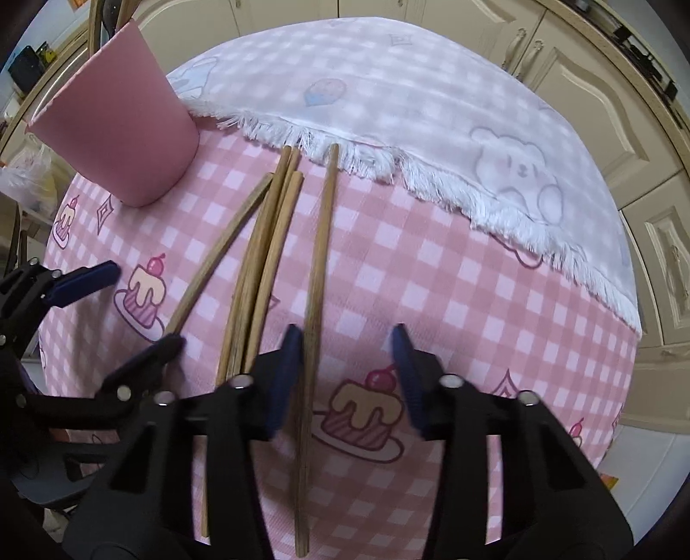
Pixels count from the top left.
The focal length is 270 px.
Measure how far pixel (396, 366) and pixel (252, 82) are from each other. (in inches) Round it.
9 in

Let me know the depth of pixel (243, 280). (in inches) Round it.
5 in

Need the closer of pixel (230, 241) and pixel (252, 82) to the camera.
pixel (230, 241)

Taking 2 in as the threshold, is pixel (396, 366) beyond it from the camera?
yes

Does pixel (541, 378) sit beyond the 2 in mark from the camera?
yes

